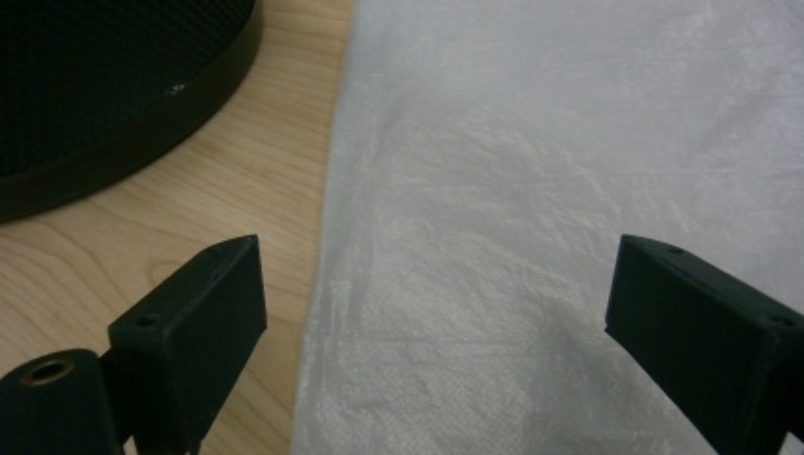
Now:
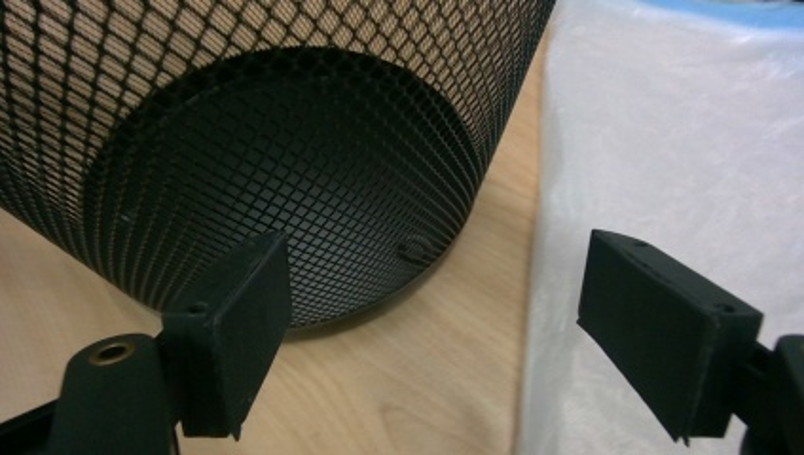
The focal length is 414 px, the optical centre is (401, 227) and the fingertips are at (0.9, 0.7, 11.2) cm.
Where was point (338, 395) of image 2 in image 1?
[89, 264]
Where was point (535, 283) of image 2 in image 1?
[340, 97]
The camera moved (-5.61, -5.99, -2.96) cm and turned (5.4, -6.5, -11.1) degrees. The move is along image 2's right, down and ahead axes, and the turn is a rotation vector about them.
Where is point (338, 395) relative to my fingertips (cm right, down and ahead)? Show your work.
Same point in image 1: (89, 264)
Lens distortion: small
Without the rotation = (89, 264) rotated by (-5.4, 6.5, 11.1) degrees = (151, 247)
Parallax in x = 151 - 338 = -187 px
Pixels from centre = 151 - 401 = -250 px
Depth = (focal length * move right - pixels from centre * move ahead) / parallax = (414 * (-5.61) - (-250) * (-2.96)) / (-187) = (-2322.54 - 740) / (-187) = -3062.54 / (-187) = 16.4 cm
Right of the camera = (x - centre x) * depth / focal length = (338 - 401) * 16.4 / 414 = -2.5 cm
Down from the camera = (y - centre y) * depth / focal length = (395 - 227) * 16.4 / 414 = 6.7 cm
From the fingertips = (right, down, depth) - fingertips = (-2.5, 6.7, 16.4) - (0.9, 0.7, 11.2) = (-3.4, 6.0, 5.2) cm
Is that point where the fingertips would close? no
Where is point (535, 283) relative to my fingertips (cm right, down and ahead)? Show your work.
Same point in image 1: (340, 97)
Lens distortion: small
Without the rotation = (340, 97) rotated by (-5.4, 6.5, 11.1) degrees = (410, 135)
Parallax in y = 135 - 283 = -148 px
Pixels from centre = 135 - 227 = -92 px
Depth = (focal length * move down - pixels from centre * move ahead) / parallax = (414 * (-5.99) - (-92) * (-2.96)) / (-148) = (-2479.86 - 272.32) / (-148) = -2752.18 / (-148) = 18.6 cm
Right of the camera = (x - centre x) * depth / focal length = (535 - 401) * 18.6 / 414 = 6.0 cm
Down from the camera = (y - centre y) * depth / focal length = (283 - 227) * 18.6 / 414 = 2.5 cm
From the fingertips = (right, down, depth) - fingertips = (6.0, 2.5, 18.6) - (0.9, 0.7, 11.2) = (5.1, 1.8, 7.4) cm
Is that point where the fingertips would close? no
